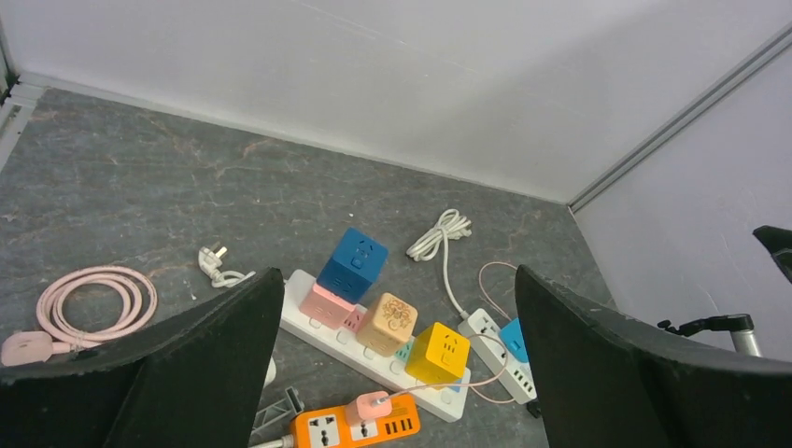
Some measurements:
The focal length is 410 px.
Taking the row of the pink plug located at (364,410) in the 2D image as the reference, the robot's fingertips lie above it.
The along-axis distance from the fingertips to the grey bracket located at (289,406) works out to 2.2 inches.
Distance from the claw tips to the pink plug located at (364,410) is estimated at 14.3 inches.
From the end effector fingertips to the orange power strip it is 15.5 inches.
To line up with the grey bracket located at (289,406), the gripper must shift left.
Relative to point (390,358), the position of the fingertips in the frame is higher.
